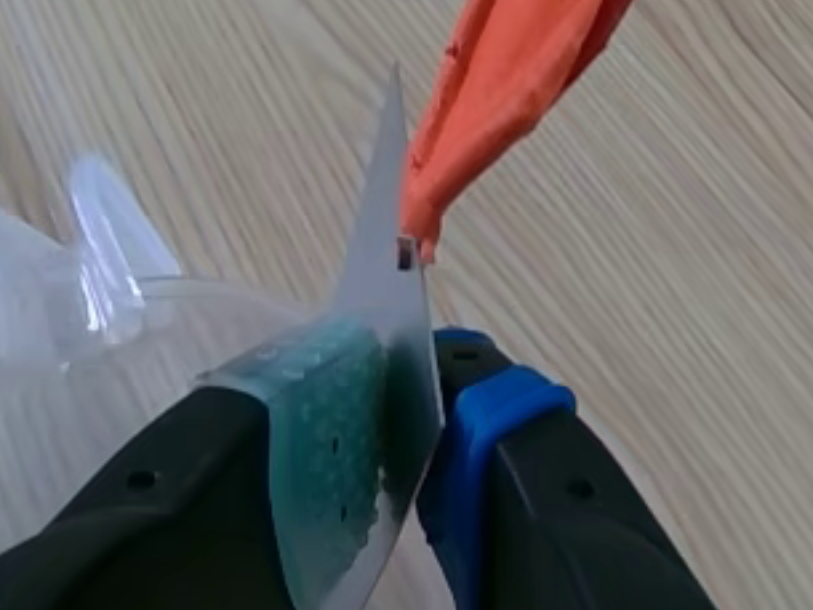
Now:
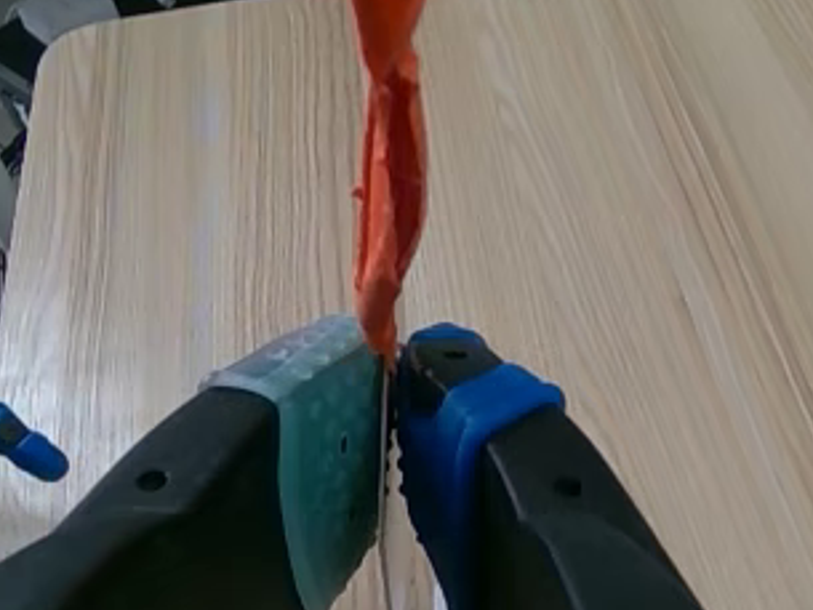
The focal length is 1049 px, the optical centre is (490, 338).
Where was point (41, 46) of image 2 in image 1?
out of view
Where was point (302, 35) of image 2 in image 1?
out of view
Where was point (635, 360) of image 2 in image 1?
out of view
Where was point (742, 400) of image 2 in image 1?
out of view
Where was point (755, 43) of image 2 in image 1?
out of view
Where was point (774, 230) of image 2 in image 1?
out of view
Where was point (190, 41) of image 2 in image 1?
out of view
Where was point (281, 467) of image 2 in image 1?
on the gripper
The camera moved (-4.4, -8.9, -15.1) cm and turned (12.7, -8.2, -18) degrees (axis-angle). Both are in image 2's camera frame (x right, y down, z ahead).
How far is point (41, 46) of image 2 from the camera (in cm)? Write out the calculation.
In image 1: out of view, so can't triangulate
Depth by eye ≈ 109.3 cm
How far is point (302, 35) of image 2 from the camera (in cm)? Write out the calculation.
In image 1: out of view, so can't triangulate
Depth by eye ≈ 67.7 cm
